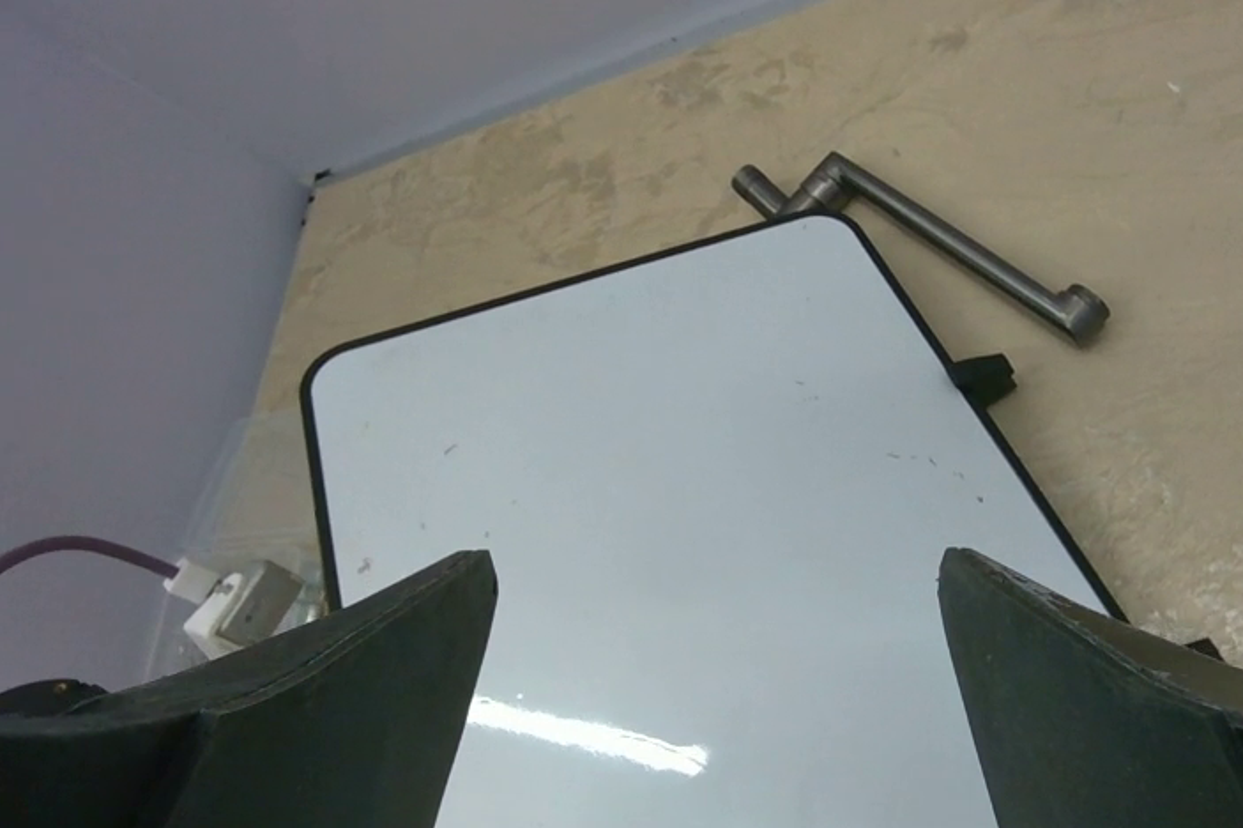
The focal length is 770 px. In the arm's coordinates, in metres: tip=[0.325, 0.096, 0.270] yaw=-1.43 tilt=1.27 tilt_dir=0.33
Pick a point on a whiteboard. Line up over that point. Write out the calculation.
Whiteboard: at (683, 429)
Where the gripper would land: (1009, 680)
Error right in the image ≈ -0.108 m
Error up in the image ≈ 0.109 m
Image right, in the arm's axes = (cos(yaw), sin(yaw)) = (cos(-1.43), sin(-1.43)) = (0.140, -0.990)
Image up, in the arm's axes = (-sin(yaw), cos(yaw)) = (0.990, 0.140)
Move = error right × image right + error up × image up = -0.108 × (0.140, -0.990) + 0.109 × (0.990, 0.140) = (0.093, 0.122) m
Goal = tip + move = (0.325, 0.096) + (0.093, 0.122) = (0.418, 0.218) m
Distance to move = √(0.093² + 0.122²) = 0.153 m
Lined up to begin with (within 0.02 m)? 0.153 ≥ 0.02, so no
